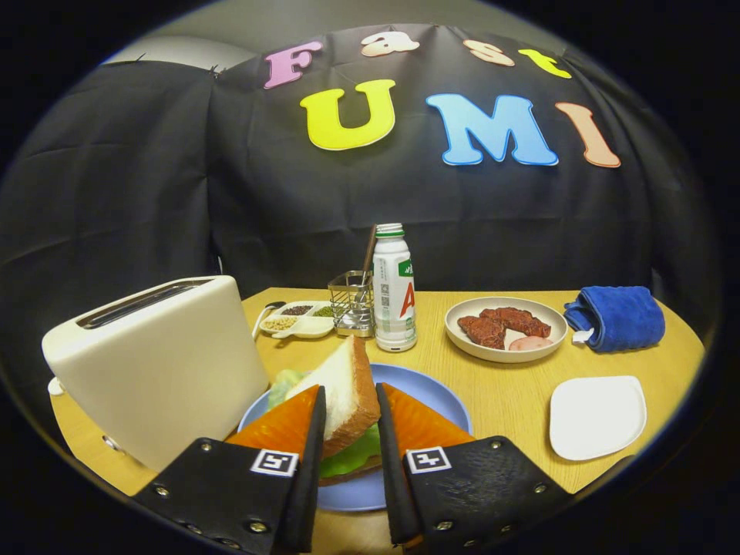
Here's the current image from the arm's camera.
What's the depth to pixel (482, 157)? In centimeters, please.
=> 52.8
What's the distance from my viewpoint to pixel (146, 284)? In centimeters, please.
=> 54.6
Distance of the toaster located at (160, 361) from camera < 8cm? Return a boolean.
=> False
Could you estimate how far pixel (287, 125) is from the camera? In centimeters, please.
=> 62.2
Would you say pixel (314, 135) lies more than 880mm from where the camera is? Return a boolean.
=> False
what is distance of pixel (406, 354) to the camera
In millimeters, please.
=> 348
